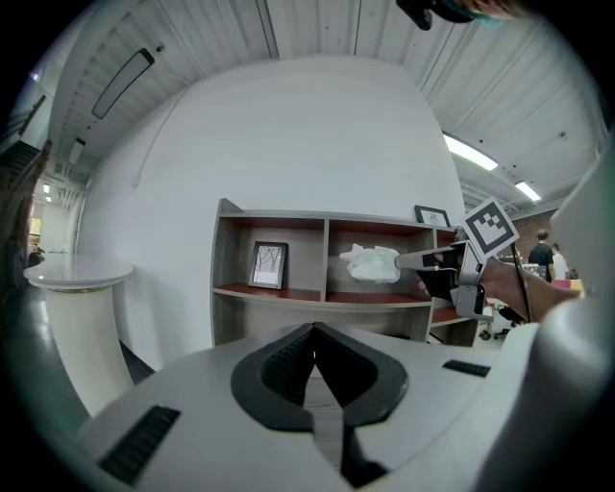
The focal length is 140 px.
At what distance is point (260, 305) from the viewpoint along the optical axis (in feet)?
1.530

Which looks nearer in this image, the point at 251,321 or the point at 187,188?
the point at 251,321

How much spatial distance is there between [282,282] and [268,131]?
65.4cm

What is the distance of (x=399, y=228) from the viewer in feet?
1.213

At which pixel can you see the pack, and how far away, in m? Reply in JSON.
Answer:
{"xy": [370, 261], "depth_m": 0.262}

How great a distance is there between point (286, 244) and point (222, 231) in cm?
20.5

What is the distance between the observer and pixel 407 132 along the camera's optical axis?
499 millimetres

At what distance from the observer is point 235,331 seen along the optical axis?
45.0 centimetres

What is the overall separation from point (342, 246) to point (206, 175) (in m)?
0.673

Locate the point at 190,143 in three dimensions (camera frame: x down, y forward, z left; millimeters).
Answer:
(-603, 578, 684)

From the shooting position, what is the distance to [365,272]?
26.1cm

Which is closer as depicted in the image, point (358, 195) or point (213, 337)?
point (213, 337)

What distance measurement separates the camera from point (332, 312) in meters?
0.451

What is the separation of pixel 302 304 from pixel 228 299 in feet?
0.865

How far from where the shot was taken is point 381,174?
1.589 ft

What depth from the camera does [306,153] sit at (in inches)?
20.13

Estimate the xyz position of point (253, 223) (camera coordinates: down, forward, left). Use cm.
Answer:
(-8.0, 43.1, 17.8)

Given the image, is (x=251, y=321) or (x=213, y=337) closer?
(x=213, y=337)
